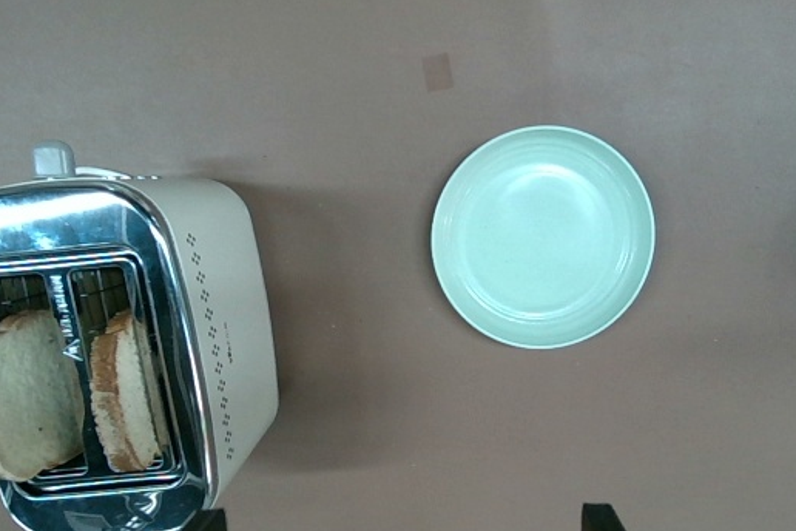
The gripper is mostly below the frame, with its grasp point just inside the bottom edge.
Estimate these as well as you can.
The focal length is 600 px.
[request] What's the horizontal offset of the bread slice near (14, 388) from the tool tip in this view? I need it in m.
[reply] 0.261 metres to the left
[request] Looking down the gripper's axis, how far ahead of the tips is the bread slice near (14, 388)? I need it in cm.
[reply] approx. 20.7 centimetres
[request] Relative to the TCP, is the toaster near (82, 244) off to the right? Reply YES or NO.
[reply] NO
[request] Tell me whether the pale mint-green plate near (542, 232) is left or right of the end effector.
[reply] right
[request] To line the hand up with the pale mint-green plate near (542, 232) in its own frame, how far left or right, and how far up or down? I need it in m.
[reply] 0.097 metres to the right; 0.084 metres up
